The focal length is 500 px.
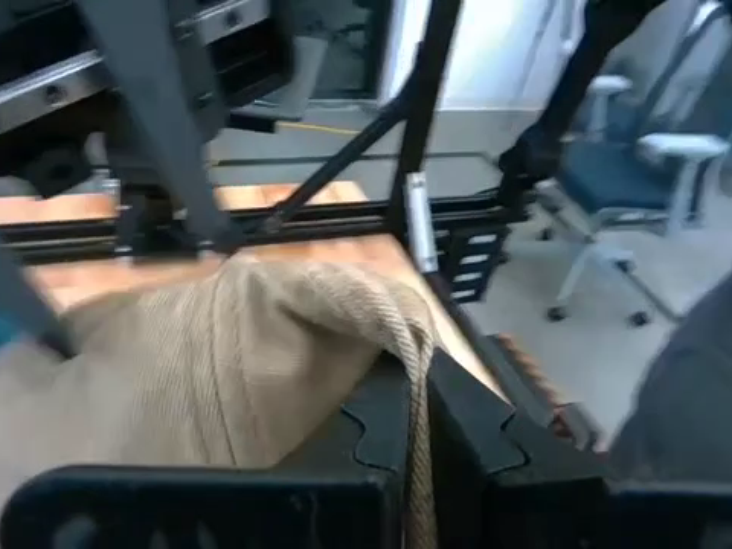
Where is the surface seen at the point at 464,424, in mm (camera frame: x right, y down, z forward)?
(13, 21, 67)

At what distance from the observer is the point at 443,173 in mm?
2872

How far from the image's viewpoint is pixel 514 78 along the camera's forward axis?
3.588 meters

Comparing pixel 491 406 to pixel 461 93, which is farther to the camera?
pixel 461 93

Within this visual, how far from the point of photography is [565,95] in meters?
0.789

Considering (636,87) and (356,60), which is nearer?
(636,87)

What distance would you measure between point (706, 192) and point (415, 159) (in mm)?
1586

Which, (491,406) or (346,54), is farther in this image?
(346,54)

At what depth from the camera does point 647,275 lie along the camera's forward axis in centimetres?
240.4

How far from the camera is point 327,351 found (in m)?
0.113

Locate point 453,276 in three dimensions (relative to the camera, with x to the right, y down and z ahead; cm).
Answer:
(15.9, 0.4, 90.7)

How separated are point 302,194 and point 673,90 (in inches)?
89.44

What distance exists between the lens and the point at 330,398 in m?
0.113

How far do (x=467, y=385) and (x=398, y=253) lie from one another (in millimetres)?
709

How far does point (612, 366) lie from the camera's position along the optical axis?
1.864 meters

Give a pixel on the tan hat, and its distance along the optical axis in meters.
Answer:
(409,343), 0.093 meters

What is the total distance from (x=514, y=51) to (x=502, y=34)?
16.6cm

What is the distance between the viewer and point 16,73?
5.54 inches
